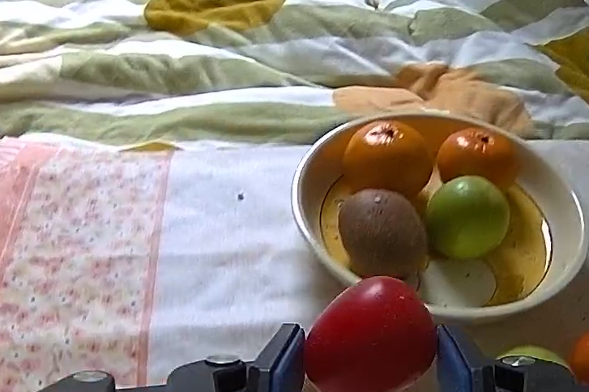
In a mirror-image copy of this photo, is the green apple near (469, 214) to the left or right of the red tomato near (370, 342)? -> Left.
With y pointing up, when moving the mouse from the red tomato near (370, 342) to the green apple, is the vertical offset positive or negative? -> Positive.
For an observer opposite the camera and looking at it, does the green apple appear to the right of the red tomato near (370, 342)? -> No.
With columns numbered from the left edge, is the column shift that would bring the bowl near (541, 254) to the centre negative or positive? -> Negative.
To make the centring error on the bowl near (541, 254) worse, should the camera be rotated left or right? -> Left.
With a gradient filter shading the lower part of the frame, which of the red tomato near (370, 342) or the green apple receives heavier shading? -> The red tomato.
